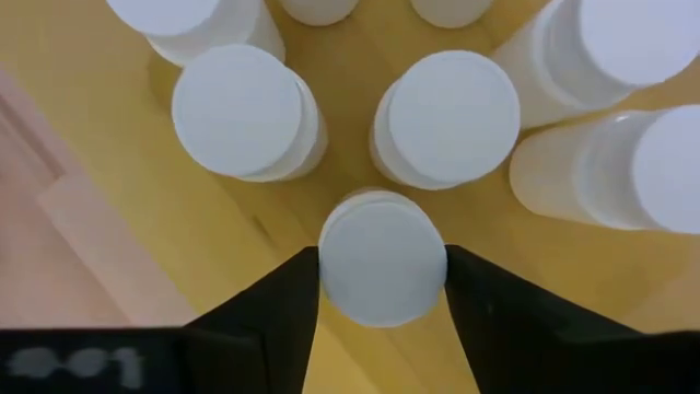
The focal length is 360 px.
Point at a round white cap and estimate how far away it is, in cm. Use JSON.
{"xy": [455, 104], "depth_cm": 9.4}
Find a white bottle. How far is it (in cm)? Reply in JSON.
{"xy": [606, 173], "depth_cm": 10.4}
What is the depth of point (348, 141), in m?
0.166
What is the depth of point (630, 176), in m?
0.096
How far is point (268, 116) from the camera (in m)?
0.095
